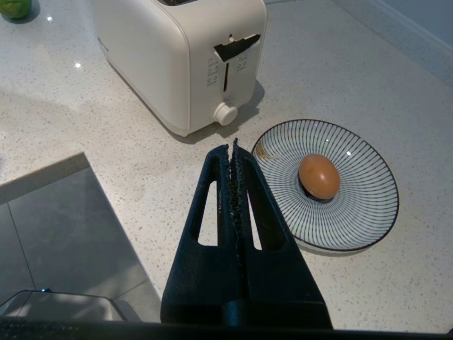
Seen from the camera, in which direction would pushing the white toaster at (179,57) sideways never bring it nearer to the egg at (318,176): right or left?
left

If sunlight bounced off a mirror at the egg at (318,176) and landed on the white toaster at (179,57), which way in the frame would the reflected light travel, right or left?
left

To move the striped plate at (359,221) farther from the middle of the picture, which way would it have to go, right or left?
right

